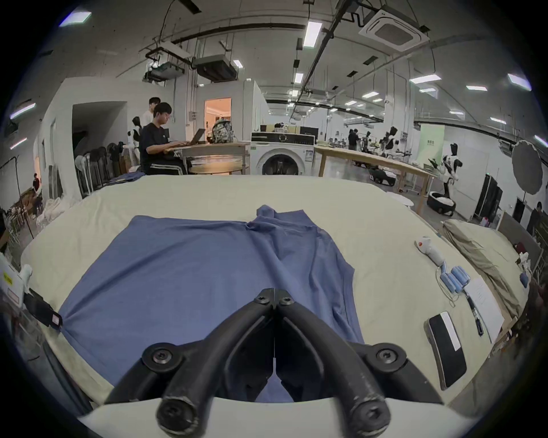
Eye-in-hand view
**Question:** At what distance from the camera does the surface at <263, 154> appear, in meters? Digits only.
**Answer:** 1.42

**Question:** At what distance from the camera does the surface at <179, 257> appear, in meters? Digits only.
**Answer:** 0.33

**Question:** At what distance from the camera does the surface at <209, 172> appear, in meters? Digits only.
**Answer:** 1.61

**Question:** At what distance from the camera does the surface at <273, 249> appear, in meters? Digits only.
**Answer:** 0.36

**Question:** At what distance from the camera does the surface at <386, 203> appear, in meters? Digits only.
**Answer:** 0.71

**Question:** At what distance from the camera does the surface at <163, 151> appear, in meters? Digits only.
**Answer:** 1.42

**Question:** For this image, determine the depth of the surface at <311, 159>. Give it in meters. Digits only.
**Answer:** 1.43

